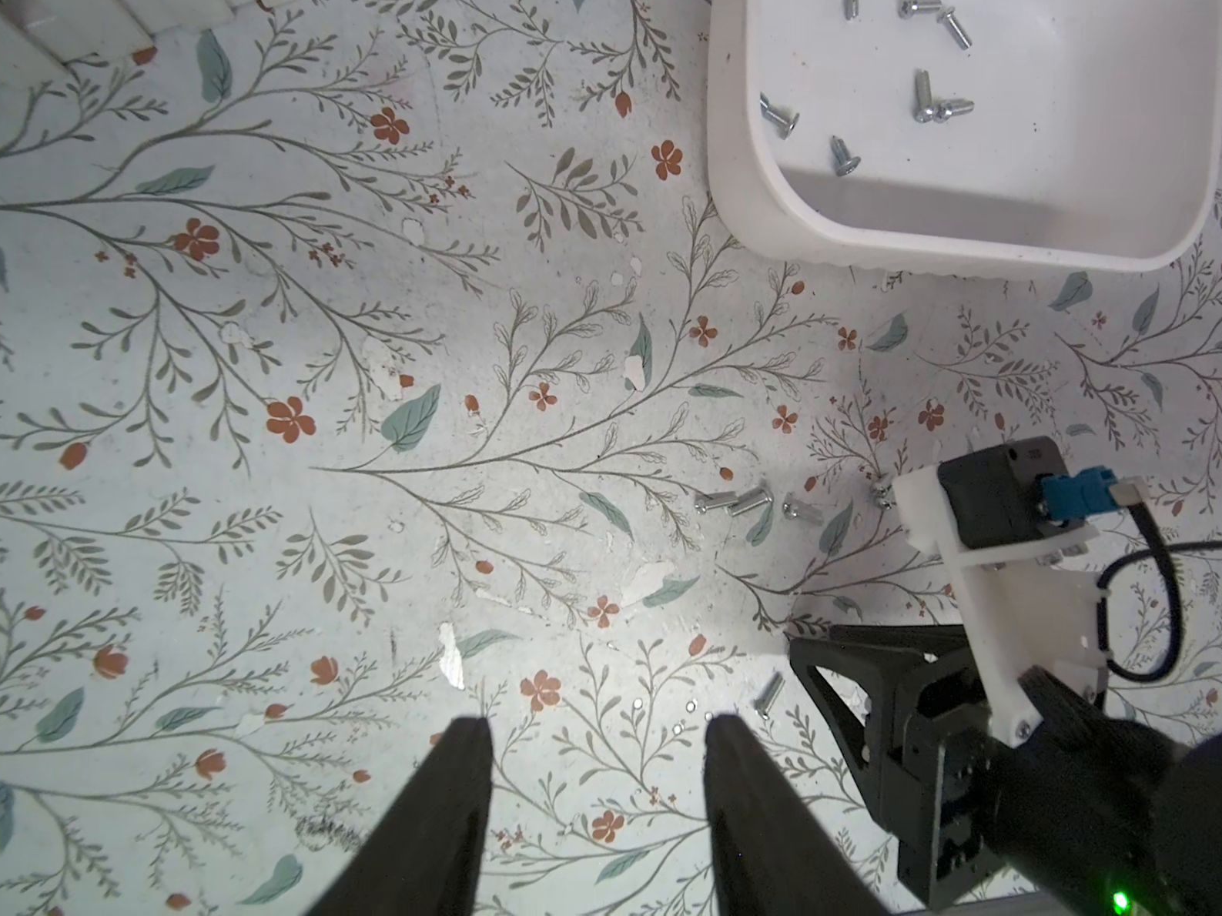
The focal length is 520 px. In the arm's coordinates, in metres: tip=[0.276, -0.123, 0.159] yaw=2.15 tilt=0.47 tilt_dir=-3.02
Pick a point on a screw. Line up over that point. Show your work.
Screw: at (778, 118)
Going straight down, the gripper lands at: (535, 550)
Gap right in the image ≈ 0.119 m
Gap up in the image ≈ 0.195 m
Image right, in the arm's axes = (cos(yaw), sin(yaw)) = (cos(2.15), sin(2.15)) = (-0.547, 0.837)
Image up, in the arm's axes = (-sin(yaw), cos(yaw)) = (-0.837, -0.547)
Move = gap right × image right + gap up × image up = 0.119 × (-0.547, 0.837) + 0.195 × (-0.837, -0.547) = (-0.228, -0.007) m
Goal = tip + move = (0.276, -0.123) + (-0.228, -0.007) = (0.048, -0.130) m
Distance to move = √((-0.228)² + (-0.007)²) = 0.228 m
Lined up already (within 0.02 m)? 0.228 ≥ 0.02, so no
